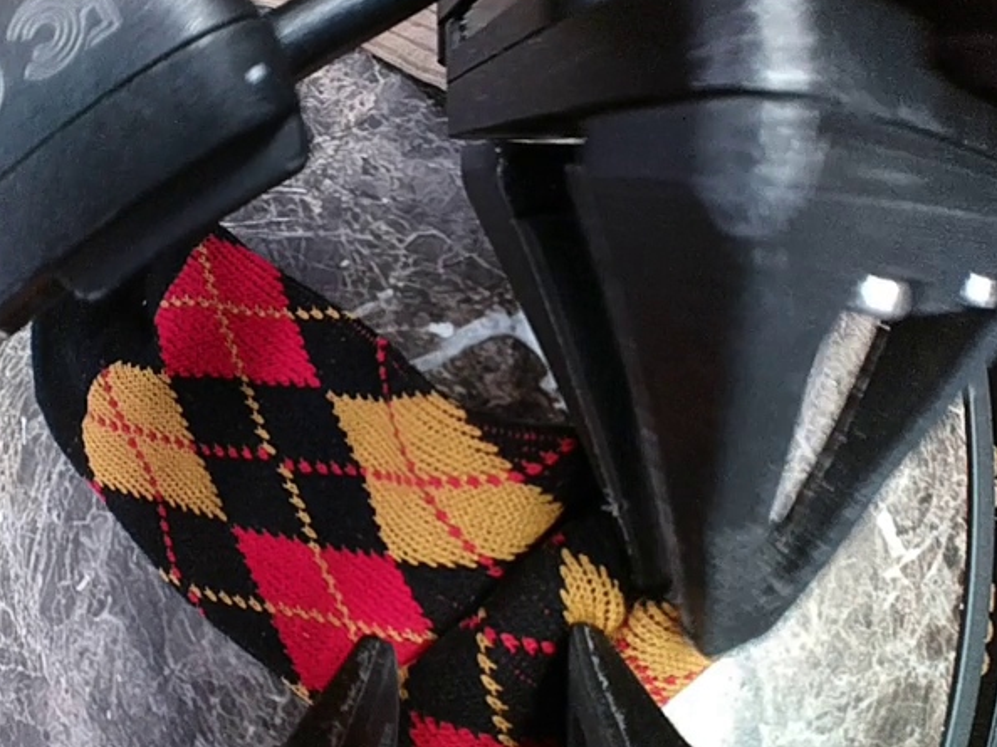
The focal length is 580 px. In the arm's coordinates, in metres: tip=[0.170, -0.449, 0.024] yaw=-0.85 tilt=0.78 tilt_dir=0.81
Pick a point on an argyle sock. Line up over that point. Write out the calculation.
Argyle sock: at (323, 504)
Where the gripper would land: (480, 660)
Gap right in the image ≈ -0.031 m
Gap up in the image ≈ 0.030 m
Image right, in the arm's axes = (cos(yaw), sin(yaw)) = (cos(-0.85), sin(-0.85)) = (0.660, -0.751)
Image up, in the arm's axes = (-sin(yaw), cos(yaw)) = (0.751, 0.660)
Move = gap right × image right + gap up × image up = -0.031 × (0.660, -0.751) + 0.030 × (0.751, 0.660) = (0.002, 0.043) m
Target = tip + move = (0.170, -0.449) + (0.002, 0.043) = (0.172, -0.406) m
Length of the move = √(0.002² + 0.043²) = 0.043 m
Lined up already (within 0.02 m)? 0.043 ≥ 0.02, so no
